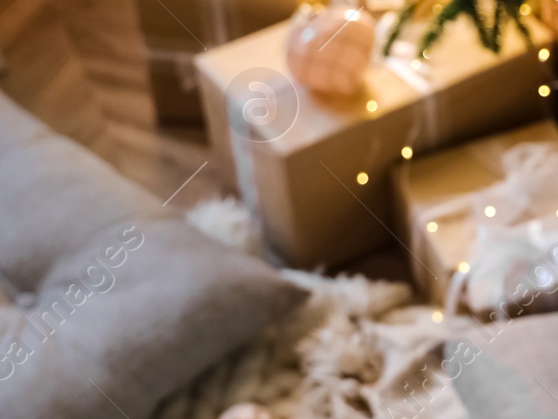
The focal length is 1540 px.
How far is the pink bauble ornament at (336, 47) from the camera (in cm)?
180.7
